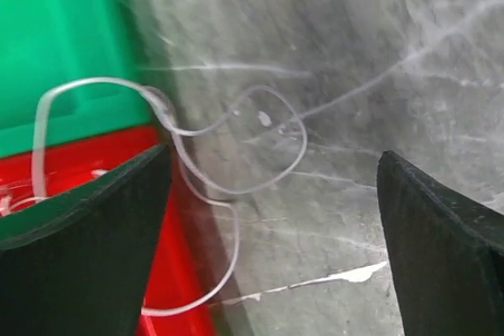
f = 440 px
- If the camera pans right, will the green plastic bin at x=29, y=22 drift toward the middle of the frame?
a) no b) yes
- a) no
- To push the green plastic bin at x=29, y=22 off the nearer of the photo's left and right edges, which side of it do I poke, left or right?
a) right b) left
- a) right
